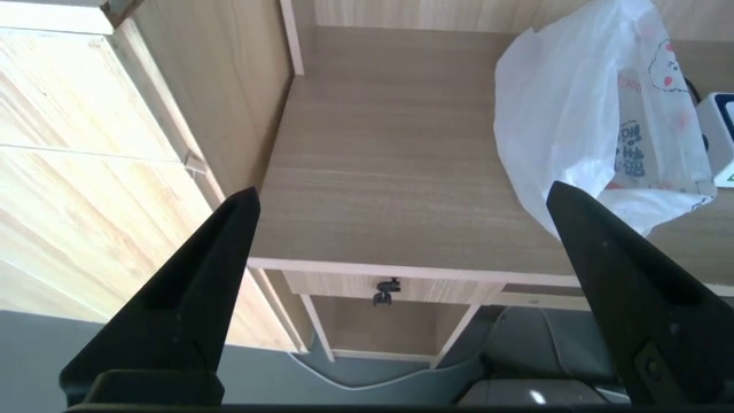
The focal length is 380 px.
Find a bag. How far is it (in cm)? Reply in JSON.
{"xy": [596, 103], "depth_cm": 37.3}
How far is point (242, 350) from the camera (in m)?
1.067
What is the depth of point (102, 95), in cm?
30.0
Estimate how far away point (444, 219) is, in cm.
45.9
